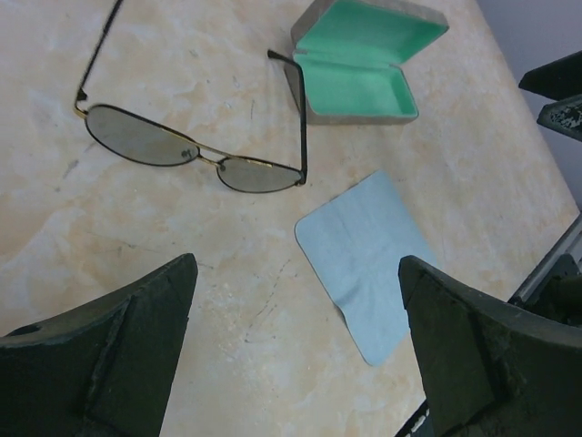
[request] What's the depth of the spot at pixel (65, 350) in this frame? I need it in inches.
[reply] around 2.6in
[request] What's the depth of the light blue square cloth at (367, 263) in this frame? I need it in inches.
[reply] around 12.3in
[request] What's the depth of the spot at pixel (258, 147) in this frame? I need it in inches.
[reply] around 11.1in
